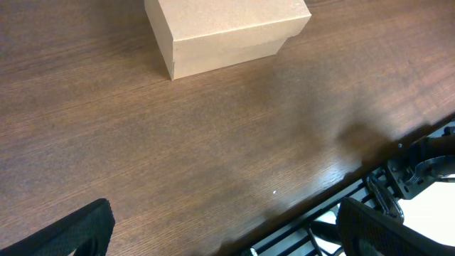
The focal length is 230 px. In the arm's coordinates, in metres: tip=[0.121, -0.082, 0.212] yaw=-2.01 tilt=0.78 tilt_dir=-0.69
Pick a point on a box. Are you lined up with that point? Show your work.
Box: at (215, 34)
Going straight down, the gripper lands at: (185, 201)
Offset right in the image ≈ 0.016 m
Offset up in the image ≈ 0.190 m
Image right, in the arm's axes = (cos(yaw), sin(yaw)) = (cos(-2.01), sin(-2.01)) = (-0.425, -0.905)
Image up, in the arm's axes = (-sin(yaw), cos(yaw)) = (0.905, -0.425)
Move = offset right · image right + offset up · image up = 0.016 · (-0.425, -0.905) + 0.190 · (0.905, -0.425) = (0.165, -0.095) m
Target = tip + move = (0.121, -0.082) + (0.165, -0.095) = (0.286, -0.177) m
Distance to move = √(0.165² + (-0.095)²) = 0.190 m
Lined up (within 0.02 m)? 0.190 ≥ 0.02, so no
